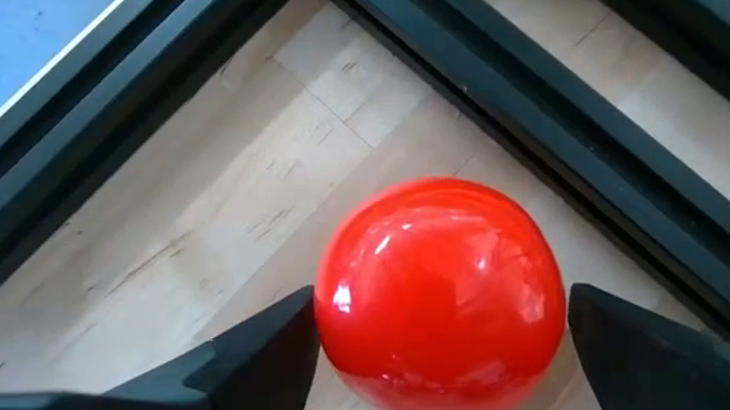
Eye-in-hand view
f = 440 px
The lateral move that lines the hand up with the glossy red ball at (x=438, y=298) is 0.5 cm left.
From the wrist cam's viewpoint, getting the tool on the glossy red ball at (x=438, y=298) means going up.
